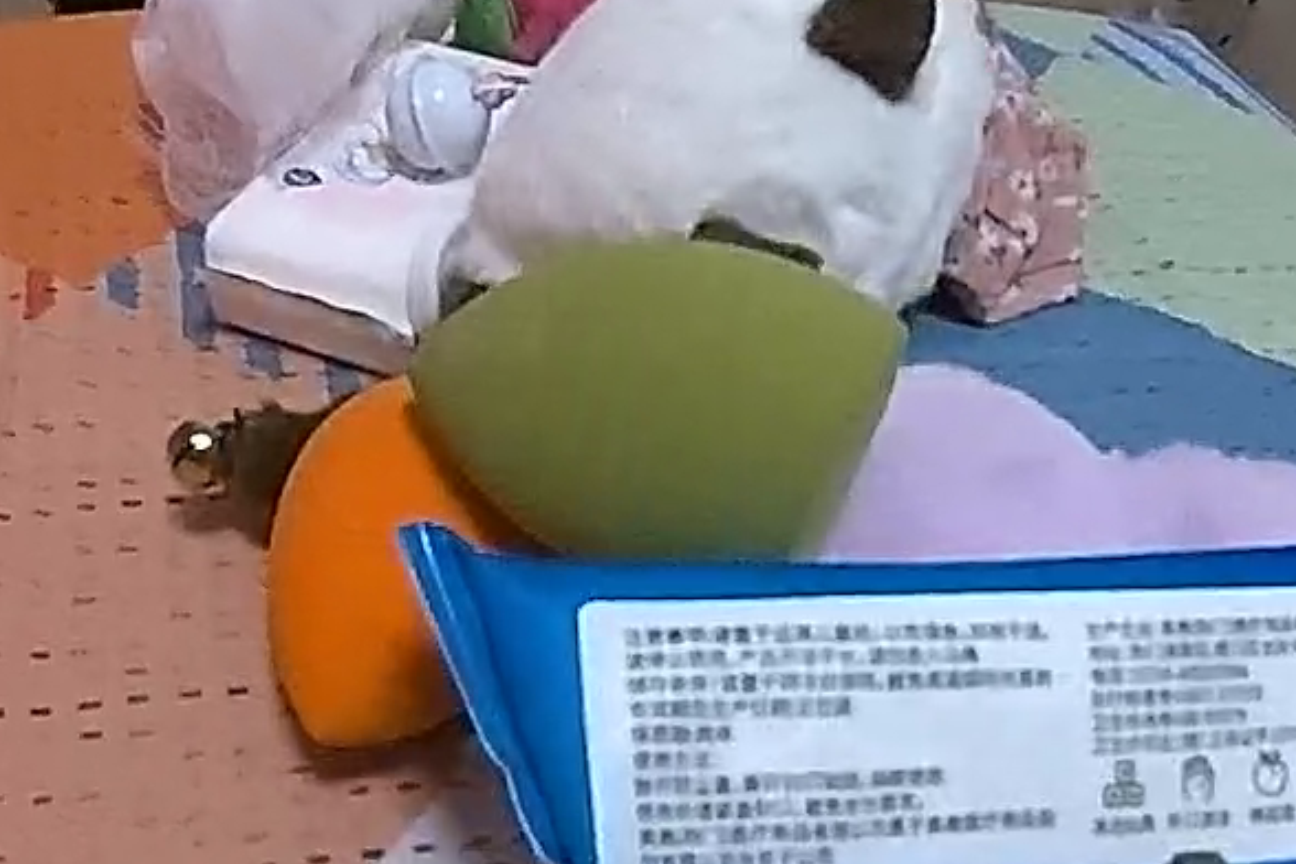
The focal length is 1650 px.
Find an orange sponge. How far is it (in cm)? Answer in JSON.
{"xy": [355, 591], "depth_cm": 18.5}
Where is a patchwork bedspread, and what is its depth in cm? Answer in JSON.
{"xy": [14, 657], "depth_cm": 19.7}
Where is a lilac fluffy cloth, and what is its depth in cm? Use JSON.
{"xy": [1050, 481], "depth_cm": 20.5}
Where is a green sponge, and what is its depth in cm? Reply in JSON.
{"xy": [653, 415], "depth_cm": 17.5}
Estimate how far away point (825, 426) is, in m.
0.18
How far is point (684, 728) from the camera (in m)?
0.15
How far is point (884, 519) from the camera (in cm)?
19.7
